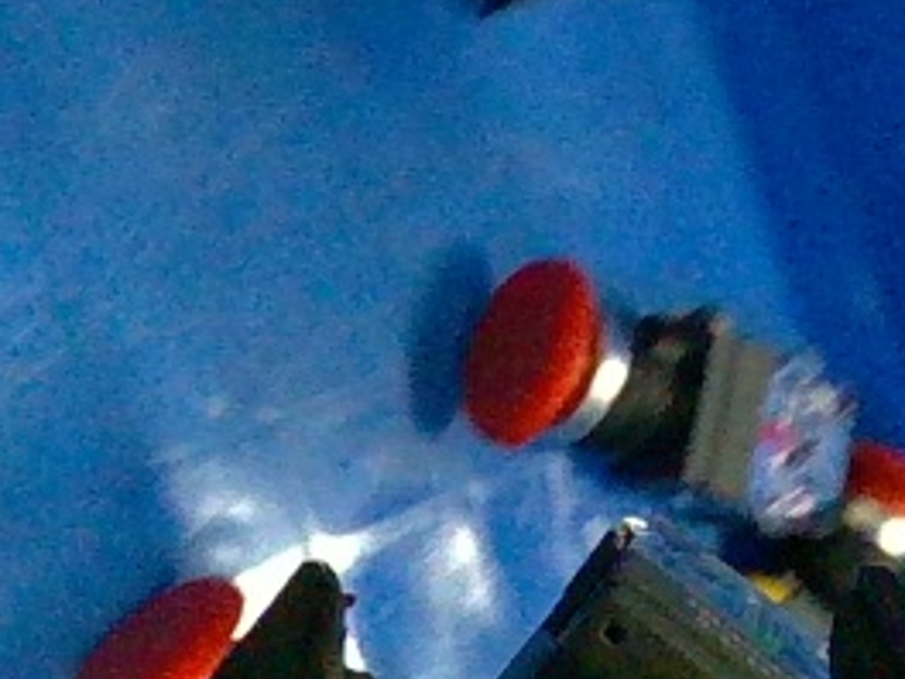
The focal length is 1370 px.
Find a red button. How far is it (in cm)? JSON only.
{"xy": [539, 341], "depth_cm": 26.0}
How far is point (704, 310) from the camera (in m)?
0.280
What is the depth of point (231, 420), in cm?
25.3
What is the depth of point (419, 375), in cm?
27.1
